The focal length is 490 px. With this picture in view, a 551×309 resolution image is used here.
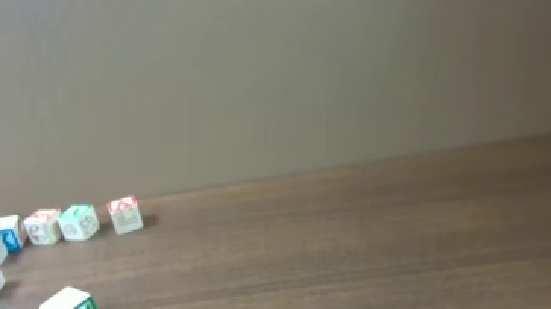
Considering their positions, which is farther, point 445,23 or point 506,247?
point 445,23

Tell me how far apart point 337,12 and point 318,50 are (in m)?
0.05

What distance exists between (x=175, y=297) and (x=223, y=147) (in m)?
0.23

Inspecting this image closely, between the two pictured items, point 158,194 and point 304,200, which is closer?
point 304,200

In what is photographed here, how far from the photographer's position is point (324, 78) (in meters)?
0.59

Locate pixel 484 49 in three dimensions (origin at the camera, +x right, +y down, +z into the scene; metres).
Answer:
(0.253, -0.127, 0.590)

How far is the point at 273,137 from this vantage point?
61.6 cm

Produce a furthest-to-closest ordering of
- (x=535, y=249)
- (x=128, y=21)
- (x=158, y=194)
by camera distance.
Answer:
(x=158, y=194) > (x=128, y=21) > (x=535, y=249)

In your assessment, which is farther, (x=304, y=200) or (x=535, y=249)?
(x=304, y=200)

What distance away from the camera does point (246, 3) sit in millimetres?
556

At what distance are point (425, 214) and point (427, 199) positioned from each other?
33 millimetres

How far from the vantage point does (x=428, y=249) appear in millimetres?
434

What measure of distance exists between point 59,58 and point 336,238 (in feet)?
1.20

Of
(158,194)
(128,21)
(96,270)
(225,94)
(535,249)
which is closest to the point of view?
(535,249)

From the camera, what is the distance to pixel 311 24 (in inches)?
22.38

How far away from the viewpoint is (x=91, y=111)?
0.59 metres

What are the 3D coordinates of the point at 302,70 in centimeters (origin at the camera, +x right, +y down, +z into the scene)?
(3.3, -9.9, 58.7)

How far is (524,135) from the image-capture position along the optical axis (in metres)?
0.63

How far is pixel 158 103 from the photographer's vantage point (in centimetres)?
59.3

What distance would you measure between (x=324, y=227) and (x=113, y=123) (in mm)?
285

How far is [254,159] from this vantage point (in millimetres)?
626

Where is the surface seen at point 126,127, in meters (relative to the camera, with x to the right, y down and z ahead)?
(-0.178, -0.031, 0.601)

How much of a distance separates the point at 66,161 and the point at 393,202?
396mm
